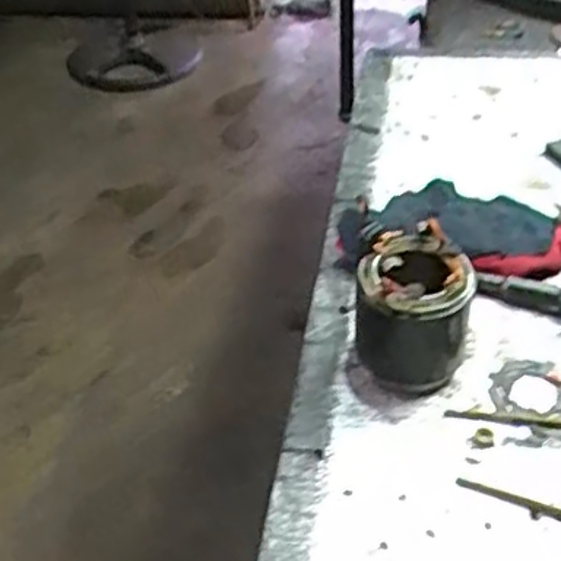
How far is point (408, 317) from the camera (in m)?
0.513
